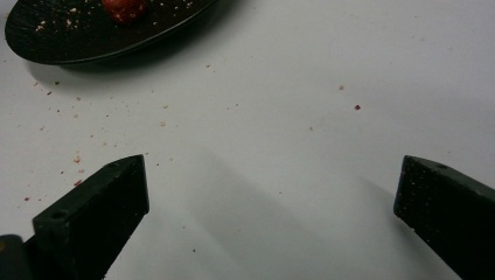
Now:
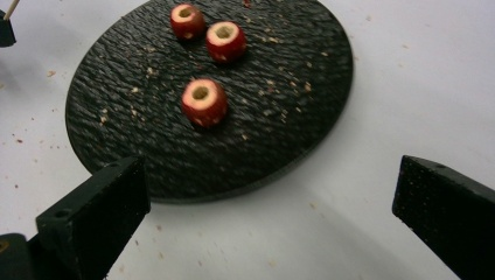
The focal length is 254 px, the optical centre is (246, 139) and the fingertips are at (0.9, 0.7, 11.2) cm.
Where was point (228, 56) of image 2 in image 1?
out of view
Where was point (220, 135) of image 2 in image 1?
[137, 28]
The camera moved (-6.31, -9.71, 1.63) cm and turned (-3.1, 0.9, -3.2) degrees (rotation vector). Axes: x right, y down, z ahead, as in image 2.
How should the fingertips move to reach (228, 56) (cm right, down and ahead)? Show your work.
Match in image 1: out of view, so can't triangulate
Estimated depth ≈ 19.1 cm
Right of the camera = (x − centre x) × depth ÷ focal length = (228 − 246) × 19.1 ÷ 254 = -1.4 cm
Down from the camera = (y − centre y) × depth ÷ focal length = (56 − 139) × 19.1 ÷ 254 = -6.2 cm
From the fingertips = (right, down, depth) − fingertips = (-1.4, -6.2, 19.1) − (0.9, 0.7, 11.2) = (-2.3, -6.9, 7.9) cm
Would the fingertips close on that exact spot? no
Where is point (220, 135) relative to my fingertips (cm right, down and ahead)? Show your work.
Match in image 1: (137, 28)
Lens distortion: small
Corrected for the turn = (137, 28) rotated by (3.1, -0.9, 3.2) degrees = (136, 4)
Disparity in y = 4 − 135 = -131 px
Pixels from centre = 4 − 139 = -135 px
Depth = (focal length × move down − pixels from centre × move ahead) ÷ disparity = (254 × (-9.71) − (-135) × 1.63) ÷ (-131) = (-2466.34 − (-220.05)) ÷ (-131) = -2246.29 ÷ (-131) = 17.1 cm
Right of the camera = (x − centre x) × depth ÷ focal length = (220 − 246) × 17.1 ÷ 254 = -1.8 cm
Down from the camera = (y − centre y) × depth ÷ focal length = (135 − 139) × 17.1 ÷ 254 = -0.3 cm
From the fingertips = (right, down, depth) − fingertips = (-1.8, -0.3, 17.1) − (0.9, 0.7, 11.2) = (-2.7, -1.0, 5.9) cm
Would the fingertips close on that exact spot? no
